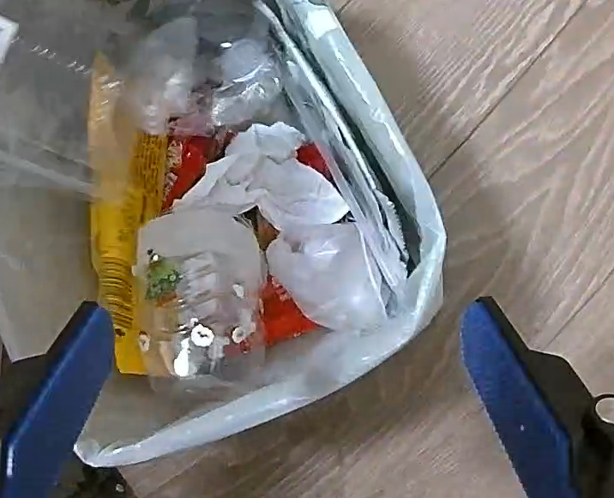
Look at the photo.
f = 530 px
The depth of the surface at 60,450 is 8.4 cm.
The estimated depth of the surface at 532,285 from the camera is 31.9 cm.
The direct distance between the surface at 406,1 and the surface at 63,374 works out to 34.6 cm.
The surface at 118,45 lies at roughly 31.1 cm from the camera.
Of the two, the surface at 406,1 and the surface at 301,283, the farther is the surface at 406,1.
From the viewpoint of this photo, the surface at 63,374 is 8.8 cm away.
